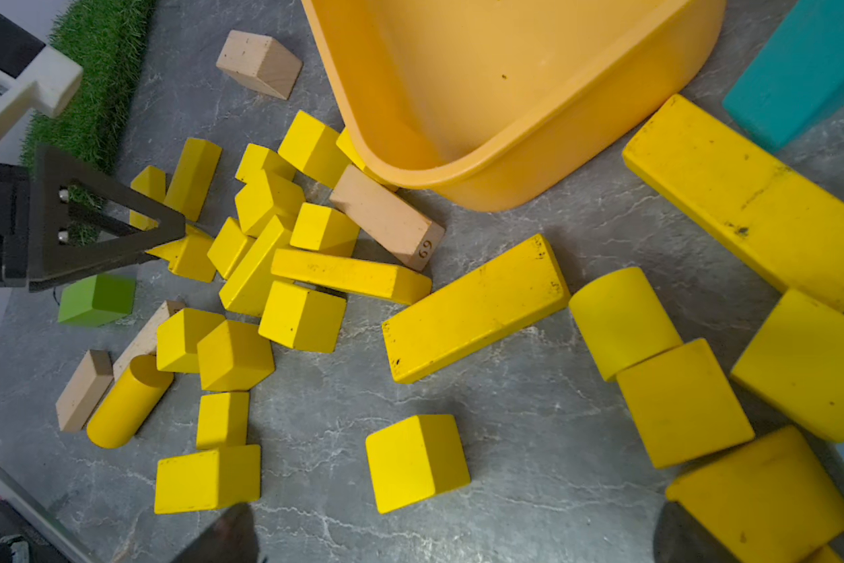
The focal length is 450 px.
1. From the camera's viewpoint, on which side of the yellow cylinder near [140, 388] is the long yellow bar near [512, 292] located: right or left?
Right
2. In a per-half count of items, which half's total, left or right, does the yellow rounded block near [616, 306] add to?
Right
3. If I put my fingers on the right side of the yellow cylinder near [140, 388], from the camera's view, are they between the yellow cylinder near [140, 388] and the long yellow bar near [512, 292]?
Yes
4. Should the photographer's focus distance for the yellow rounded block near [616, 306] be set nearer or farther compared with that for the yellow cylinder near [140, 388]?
Nearer
